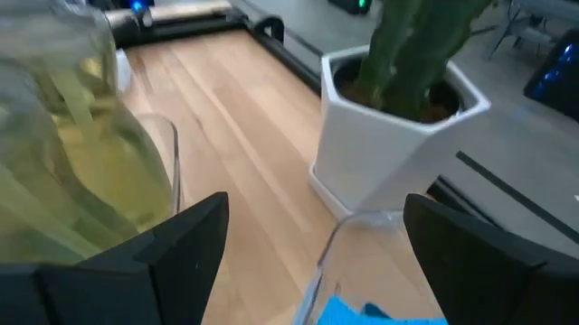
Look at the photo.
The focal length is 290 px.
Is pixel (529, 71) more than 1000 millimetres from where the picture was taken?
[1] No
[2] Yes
[2] Yes
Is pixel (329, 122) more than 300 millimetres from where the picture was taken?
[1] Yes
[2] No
[2] No
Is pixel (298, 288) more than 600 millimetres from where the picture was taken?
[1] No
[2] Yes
[1] No
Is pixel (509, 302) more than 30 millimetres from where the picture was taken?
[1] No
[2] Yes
[2] Yes
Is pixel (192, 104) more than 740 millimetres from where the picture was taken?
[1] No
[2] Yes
[1] No
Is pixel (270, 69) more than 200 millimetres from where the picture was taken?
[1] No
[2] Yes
[2] Yes
